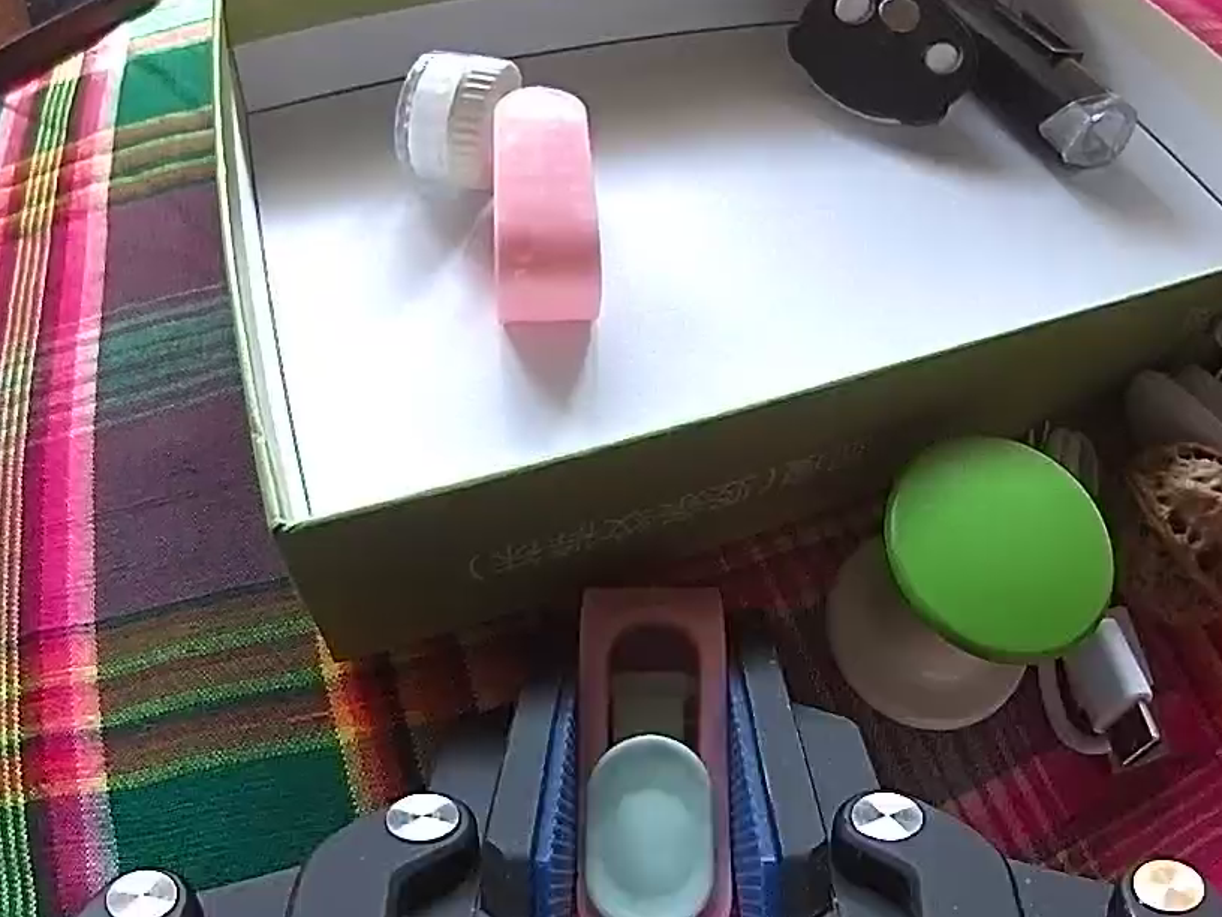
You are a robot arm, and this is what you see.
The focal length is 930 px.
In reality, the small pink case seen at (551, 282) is 1.7 cm wide.
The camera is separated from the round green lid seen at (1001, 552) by 11.1 cm.
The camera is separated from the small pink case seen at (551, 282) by 15.1 cm.
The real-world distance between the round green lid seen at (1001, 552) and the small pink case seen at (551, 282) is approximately 8.2 cm.
